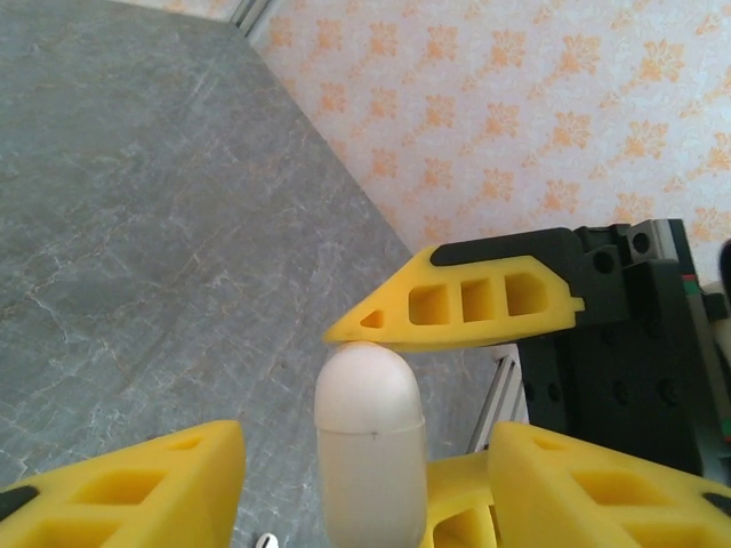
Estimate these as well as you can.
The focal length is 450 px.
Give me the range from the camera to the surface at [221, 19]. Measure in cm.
That's 71.5 cm.
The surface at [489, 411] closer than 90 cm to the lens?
Yep.
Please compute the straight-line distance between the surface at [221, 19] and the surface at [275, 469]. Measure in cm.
Somewhere around 68.6 cm.
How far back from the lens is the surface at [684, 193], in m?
It's roughly 0.584 m from the lens.
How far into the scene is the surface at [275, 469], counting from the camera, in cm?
Roughly 36.5 cm.
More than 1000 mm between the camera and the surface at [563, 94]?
Nope.
